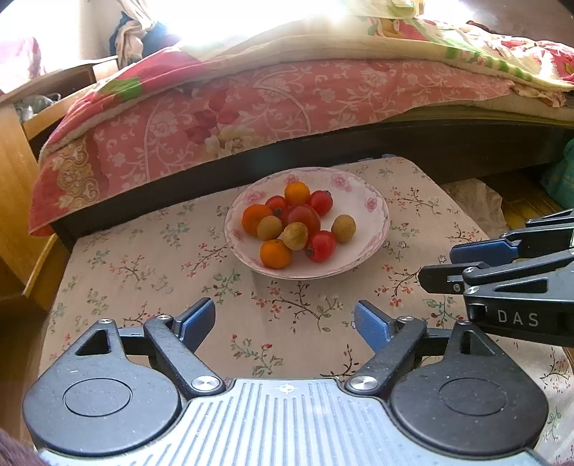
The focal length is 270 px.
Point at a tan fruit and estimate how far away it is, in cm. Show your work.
Location: (343, 228)
Opposite edges: (337, 240), (350, 216)
Span in the image = sqrt((350 - 337)^2 + (240 - 216)^2) = 27 px
Real span ≈ 3.0 cm
Depth = focal length * real span / span in the image = 270 * 3.0 / 27 = 30.0 cm
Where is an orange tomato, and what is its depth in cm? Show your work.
Location: (255, 212)
Opposite edges: (245, 230), (264, 205)
Span in the image = sqrt((264 - 245)^2 + (230 - 205)^2) = 31 px
Real span ≈ 3.5 cm
Depth = focal length * real span / span in the image = 270 * 3.5 / 31 = 30.5 cm
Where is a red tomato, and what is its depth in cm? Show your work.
Location: (319, 248)
Opposite edges: (314, 261), (327, 230)
Span in the image = sqrt((327 - 314)^2 + (261 - 230)^2) = 34 px
Real span ≈ 3.4 cm
Depth = focal length * real span / span in the image = 270 * 3.4 / 34 = 27.0 cm
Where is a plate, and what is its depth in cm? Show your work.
Location: (355, 198)
Opposite edges: (224, 232), (388, 214)
Span in the image = sqrt((388 - 224)^2 + (232 - 214)^2) = 165 px
Real span ≈ 17.8 cm
Depth = focal length * real span / span in the image = 270 * 17.8 / 165 = 29.1 cm
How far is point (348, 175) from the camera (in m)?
0.33
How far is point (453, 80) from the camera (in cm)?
35.8
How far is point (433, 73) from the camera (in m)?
0.35
